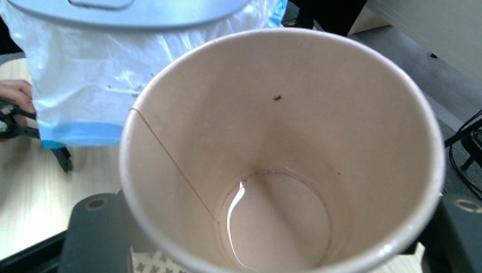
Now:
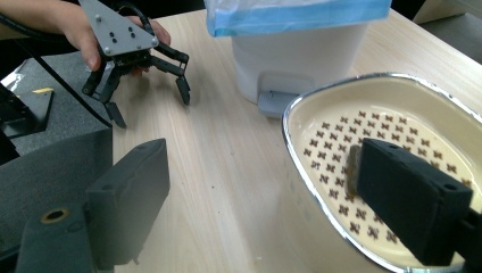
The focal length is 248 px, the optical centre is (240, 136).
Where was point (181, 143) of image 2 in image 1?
[53, 221]
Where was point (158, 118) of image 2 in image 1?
[33, 189]
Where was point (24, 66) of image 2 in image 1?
out of view
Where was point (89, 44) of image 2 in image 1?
out of view
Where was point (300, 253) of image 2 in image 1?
out of view
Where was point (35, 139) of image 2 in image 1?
out of view
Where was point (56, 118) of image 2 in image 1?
out of view
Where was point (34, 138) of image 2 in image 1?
out of view
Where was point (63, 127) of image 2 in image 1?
out of view
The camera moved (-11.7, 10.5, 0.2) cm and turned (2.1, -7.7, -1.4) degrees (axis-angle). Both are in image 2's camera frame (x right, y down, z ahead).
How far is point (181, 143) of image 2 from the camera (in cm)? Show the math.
Match in image 1: (53, 221)
Lens distortion: small
Corrected for the turn = (53, 221) rotated by (-2.1, 7.7, 1.4) degrees = (97, 220)
Shift in x = 97 - 181 = -84 px
Pixels from centre = 97 - 240 = -143 px
Depth = (focal length · move right - pixels from centre · move ahead) / shift = (248 · (-11.7) - (-143) · 0.2) / (-84) = (-2901.6 - (-28.6)) / (-84) = -2873 / (-84) = 34.2 cm
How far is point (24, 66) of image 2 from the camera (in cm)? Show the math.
Match in image 1: out of view, so can't triangulate
Depth by eye ≈ 156.4 cm
